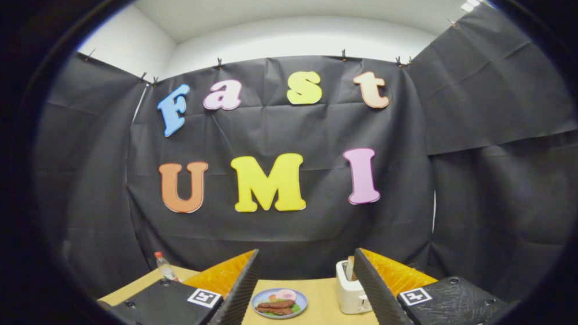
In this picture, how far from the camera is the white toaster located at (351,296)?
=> Roughly 35.9 cm
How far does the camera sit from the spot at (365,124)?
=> Roughly 92.5 cm
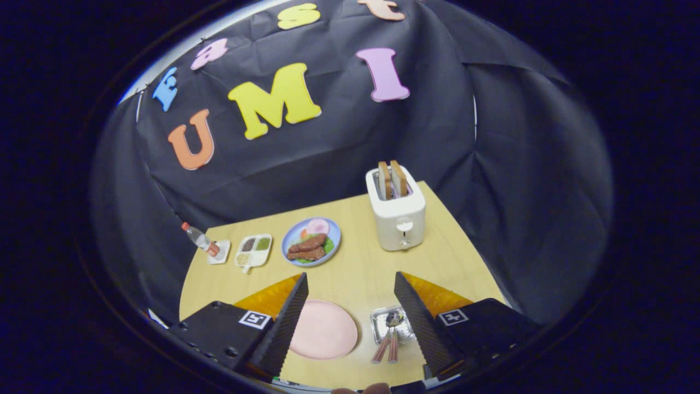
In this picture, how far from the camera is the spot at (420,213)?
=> Roughly 36.2 cm
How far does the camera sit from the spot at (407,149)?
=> Roughly 71.7 cm
